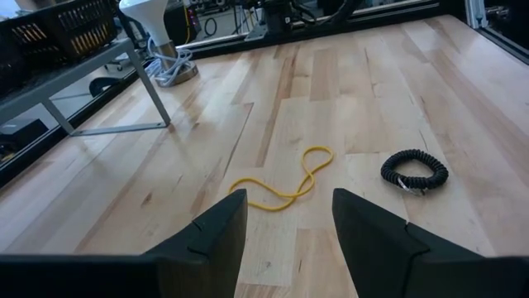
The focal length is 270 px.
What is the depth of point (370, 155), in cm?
27.4
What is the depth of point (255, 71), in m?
0.54
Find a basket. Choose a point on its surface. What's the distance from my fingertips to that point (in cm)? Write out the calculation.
Where the fingertips would meet: at (291, 198), depth ≈ 11.0 cm
Basket: at (58, 34), depth ≈ 27.2 cm
Forward = object depth − fingertip depth = 27.2 − 11.0 = 16.2 cm
Right of the fingertips ≈ -22.5 cm
Down from the fingertips ≈ -14.0 cm
Distance = √(forward² + right² + down²) = √(16.2² + (-22.5)² + (-14.0)²) = 31.1 cm
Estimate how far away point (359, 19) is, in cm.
58.8
